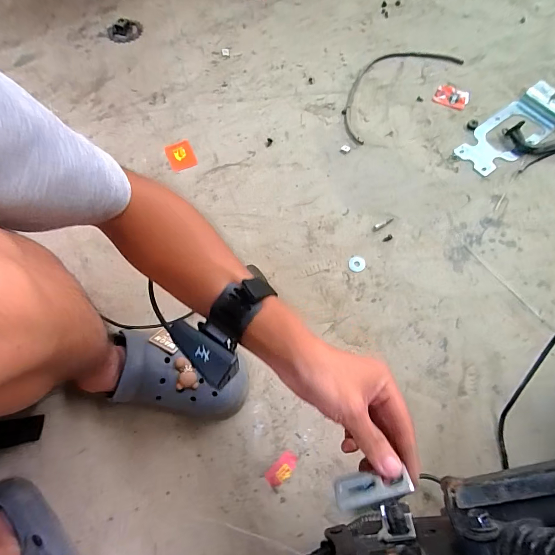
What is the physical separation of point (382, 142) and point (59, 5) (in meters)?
0.850

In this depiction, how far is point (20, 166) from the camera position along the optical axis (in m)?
0.200

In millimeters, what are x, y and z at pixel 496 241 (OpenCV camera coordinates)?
(383, -63, 580)

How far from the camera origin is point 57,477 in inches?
17.94

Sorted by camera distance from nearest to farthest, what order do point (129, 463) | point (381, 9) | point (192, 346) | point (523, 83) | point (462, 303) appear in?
point (192, 346) < point (129, 463) < point (462, 303) < point (523, 83) < point (381, 9)

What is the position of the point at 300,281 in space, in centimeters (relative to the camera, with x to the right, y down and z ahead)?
(4.0, 0.7, 56.4)

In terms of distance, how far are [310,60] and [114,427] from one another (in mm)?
812

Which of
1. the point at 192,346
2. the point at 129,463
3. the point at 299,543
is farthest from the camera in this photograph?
the point at 129,463

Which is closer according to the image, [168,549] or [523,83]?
[168,549]

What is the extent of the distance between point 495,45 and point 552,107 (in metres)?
0.221

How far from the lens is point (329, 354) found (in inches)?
11.24

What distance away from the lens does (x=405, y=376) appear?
1.627ft

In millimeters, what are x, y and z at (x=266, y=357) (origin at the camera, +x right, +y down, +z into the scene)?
(-10, 72, 298)

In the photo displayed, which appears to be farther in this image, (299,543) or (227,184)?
(227,184)

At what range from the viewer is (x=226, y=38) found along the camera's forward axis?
2.540 feet

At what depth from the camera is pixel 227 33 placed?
77.9 cm

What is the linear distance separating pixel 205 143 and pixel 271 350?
518 millimetres

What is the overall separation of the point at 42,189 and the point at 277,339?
0.202 metres

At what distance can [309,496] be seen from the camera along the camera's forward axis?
0.440 meters

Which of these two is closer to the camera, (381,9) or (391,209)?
(391,209)

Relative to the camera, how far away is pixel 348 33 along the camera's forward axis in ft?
2.556

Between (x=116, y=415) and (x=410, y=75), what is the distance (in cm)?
87.4

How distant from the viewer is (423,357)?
0.507 metres
